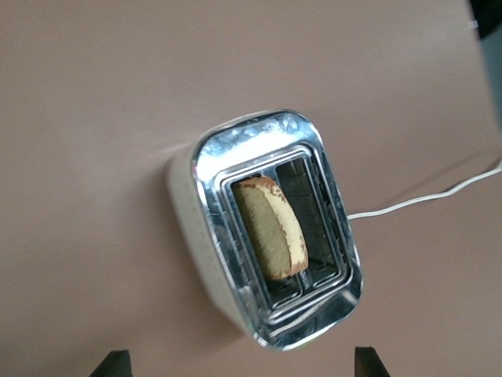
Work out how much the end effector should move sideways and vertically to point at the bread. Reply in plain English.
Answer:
The offset is 1.6 cm to the right and 2.8 cm up.
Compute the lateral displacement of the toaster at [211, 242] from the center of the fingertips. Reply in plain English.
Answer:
About 4.4 cm to the left, I think.
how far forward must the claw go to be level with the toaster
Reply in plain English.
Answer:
21.5 cm along the approach axis.
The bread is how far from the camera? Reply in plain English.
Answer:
Estimated at 36.6 cm.
